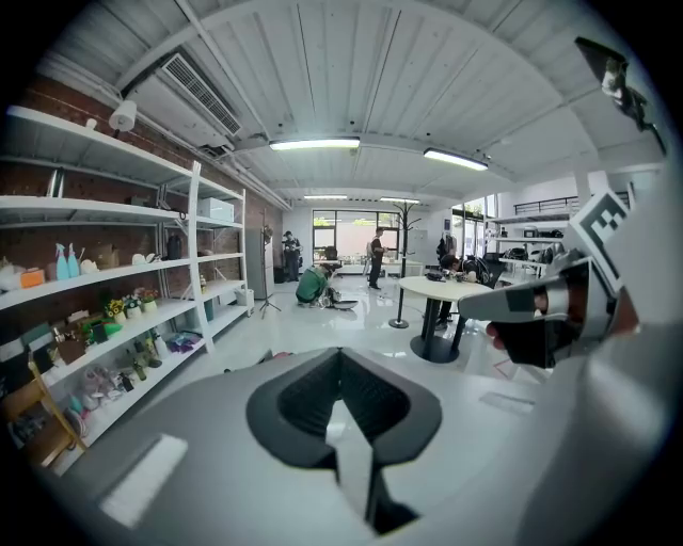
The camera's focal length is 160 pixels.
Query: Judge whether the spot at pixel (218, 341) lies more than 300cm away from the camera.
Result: No.
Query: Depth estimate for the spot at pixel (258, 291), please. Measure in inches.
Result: 122.3in from the camera.
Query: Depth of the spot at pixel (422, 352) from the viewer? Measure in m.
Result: The spot at pixel (422, 352) sits about 1.499m away.
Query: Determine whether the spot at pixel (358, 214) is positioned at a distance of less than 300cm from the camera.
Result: No.
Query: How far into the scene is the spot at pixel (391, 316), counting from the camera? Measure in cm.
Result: Estimated at 248.3cm.
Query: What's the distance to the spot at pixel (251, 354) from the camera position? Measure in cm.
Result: The spot at pixel (251, 354) sits about 146.0cm away.
